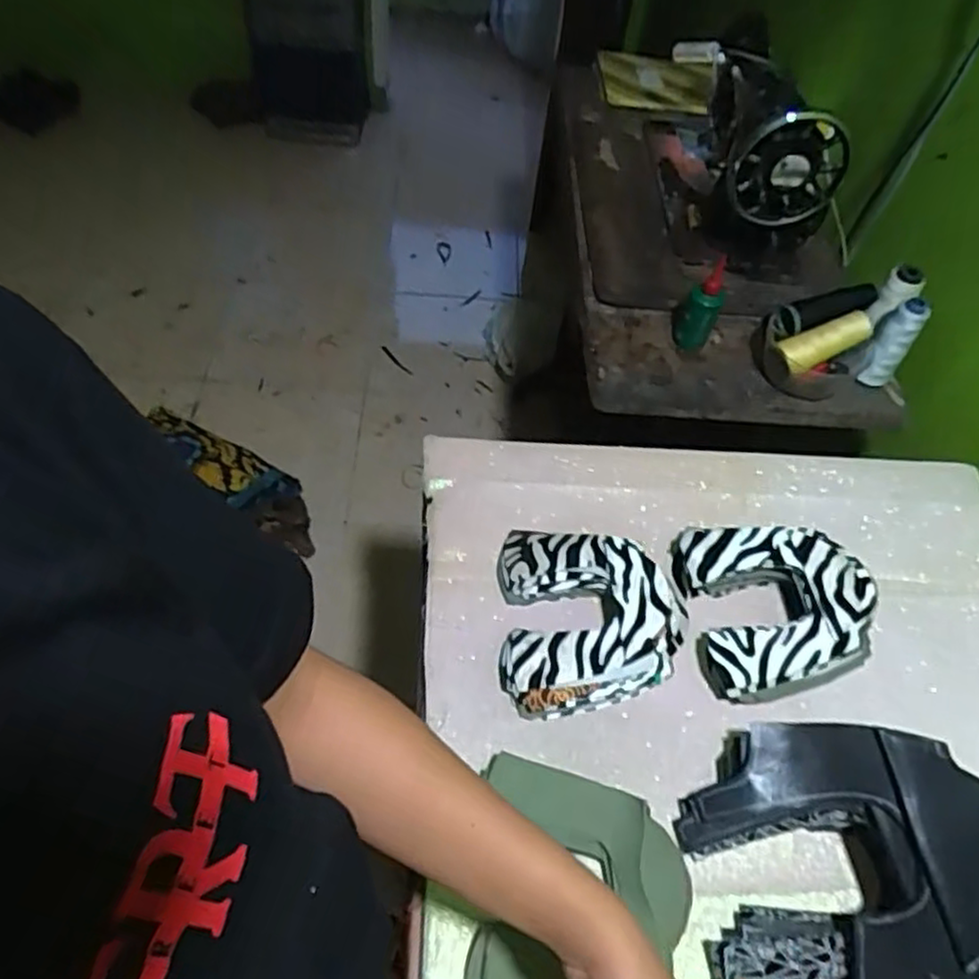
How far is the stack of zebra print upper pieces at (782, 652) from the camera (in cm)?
64.6
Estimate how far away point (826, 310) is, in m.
0.841
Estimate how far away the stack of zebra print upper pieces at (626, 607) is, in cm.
63.5
